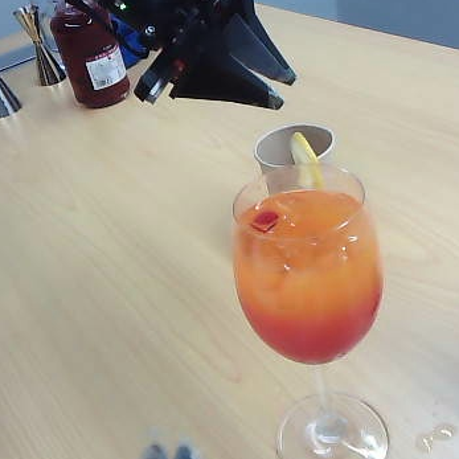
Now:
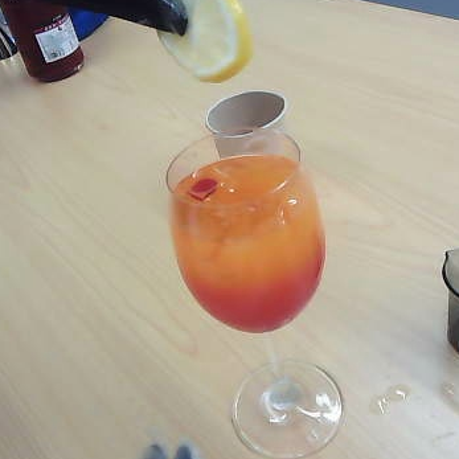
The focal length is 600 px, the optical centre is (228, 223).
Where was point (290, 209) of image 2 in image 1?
[351, 246]
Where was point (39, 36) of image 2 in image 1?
[89, 64]
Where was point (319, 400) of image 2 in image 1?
[365, 434]
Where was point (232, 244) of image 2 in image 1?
[295, 276]
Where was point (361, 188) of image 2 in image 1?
[405, 223]
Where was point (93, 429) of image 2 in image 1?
[138, 452]
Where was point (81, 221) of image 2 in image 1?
[126, 245]
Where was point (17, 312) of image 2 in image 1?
[64, 332]
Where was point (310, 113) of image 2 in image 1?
[353, 146]
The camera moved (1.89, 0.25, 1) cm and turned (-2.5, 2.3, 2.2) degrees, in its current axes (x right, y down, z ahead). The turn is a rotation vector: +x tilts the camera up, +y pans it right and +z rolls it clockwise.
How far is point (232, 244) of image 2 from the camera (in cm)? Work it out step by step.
Match in image 1: (295, 276)
Lens distortion: small
Without the rotation = (295, 276) rotated by (2.5, -2.3, -2.2) degrees = (272, 247)
Parallax in x = 272 - 232 = 40 px
Pixels from centre = 272 - 228 = 44 px
Depth = (focal length × move right - pixels from centre × move ahead) / parallax = (600 × 1.89 - 44 × 1) / 40 = (1134 - 44) / 40 = 1090 / 40 = 27.2 cm
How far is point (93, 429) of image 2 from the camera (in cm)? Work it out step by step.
Match in image 1: (138, 452)
Lens distortion: small
Without the rotation = (138, 452) rotated by (2.5, -2.3, -2.2) degrees = (123, 428)
Parallax in x = 123 - 93 = 30 px
Pixels from centre = 123 - 228 = -105 px
Depth = (focal length × move right - pixels from centre × move ahead) / parallax = (600 × 1.89 - (-105) × 1) / 30 = (1134 - (-105)) / 30 = 1239 / 30 = 41.3 cm
